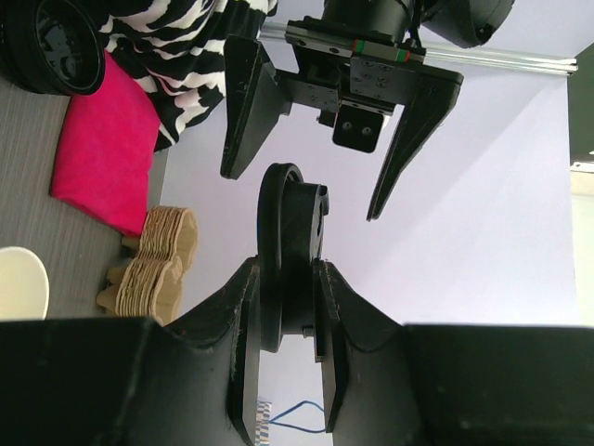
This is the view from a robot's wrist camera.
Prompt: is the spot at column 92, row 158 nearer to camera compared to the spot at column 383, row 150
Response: yes

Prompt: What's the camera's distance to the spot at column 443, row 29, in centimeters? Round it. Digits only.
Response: 26

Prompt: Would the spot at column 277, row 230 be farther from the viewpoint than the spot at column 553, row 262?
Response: no

